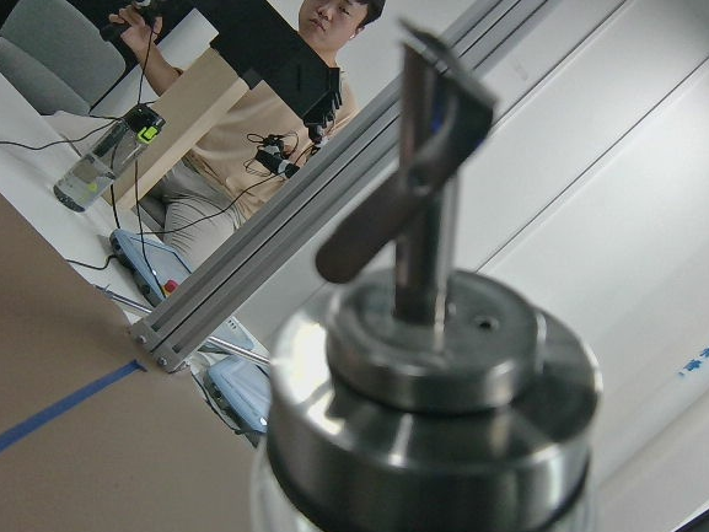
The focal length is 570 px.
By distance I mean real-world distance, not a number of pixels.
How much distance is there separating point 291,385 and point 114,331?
0.483 metres

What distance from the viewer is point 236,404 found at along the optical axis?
893mm

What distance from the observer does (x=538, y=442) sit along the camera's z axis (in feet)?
0.481

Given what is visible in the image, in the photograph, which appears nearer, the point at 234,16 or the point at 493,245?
the point at 234,16

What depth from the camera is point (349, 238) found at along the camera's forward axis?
0.517ft

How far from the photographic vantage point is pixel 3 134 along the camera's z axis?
104.3 centimetres

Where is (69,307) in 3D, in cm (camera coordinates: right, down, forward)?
(-27.9, 4.1, 55.4)

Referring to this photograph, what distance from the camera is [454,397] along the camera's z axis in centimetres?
14.9

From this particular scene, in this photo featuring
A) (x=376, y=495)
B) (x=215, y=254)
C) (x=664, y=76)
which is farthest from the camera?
(x=664, y=76)

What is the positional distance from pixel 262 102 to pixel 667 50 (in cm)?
187.9

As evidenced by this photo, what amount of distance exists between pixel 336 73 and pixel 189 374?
809 mm

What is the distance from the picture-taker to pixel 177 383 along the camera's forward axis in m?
0.607

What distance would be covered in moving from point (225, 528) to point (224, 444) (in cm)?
11.8

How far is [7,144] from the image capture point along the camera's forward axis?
40.36 inches

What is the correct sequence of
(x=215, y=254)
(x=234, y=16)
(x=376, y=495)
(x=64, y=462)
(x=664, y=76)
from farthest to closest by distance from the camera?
(x=664, y=76) → (x=234, y=16) → (x=215, y=254) → (x=64, y=462) → (x=376, y=495)

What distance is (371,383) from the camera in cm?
15.4

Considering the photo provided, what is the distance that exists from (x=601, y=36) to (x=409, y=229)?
2726mm

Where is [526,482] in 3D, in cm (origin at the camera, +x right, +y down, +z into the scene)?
(4.4, 5.5, 14.3)

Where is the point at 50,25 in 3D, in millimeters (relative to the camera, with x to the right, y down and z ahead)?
(-1153, -916, 2156)

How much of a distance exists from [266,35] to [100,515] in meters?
1.054

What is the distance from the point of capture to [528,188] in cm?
251.7

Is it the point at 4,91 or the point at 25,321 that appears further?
the point at 4,91
